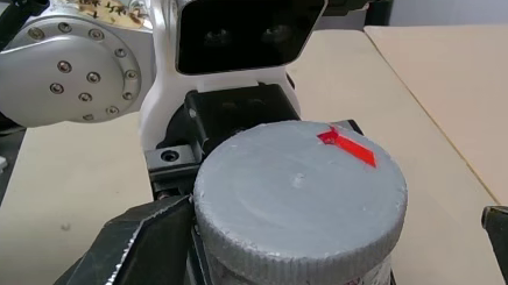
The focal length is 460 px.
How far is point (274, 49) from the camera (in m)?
0.143
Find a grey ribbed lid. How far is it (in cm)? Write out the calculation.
Position in the image: (296, 213)
Endpoints: (195, 204), (406, 204)
Size in the image = 406 - 195 = 211 px
Actual size ≈ 4.4 cm
Distance from the camera = focal length * actual size / size in the image = 460 * 4.4 / 211 = 9.6 cm
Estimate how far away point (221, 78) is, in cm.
15.5
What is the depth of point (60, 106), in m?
0.203
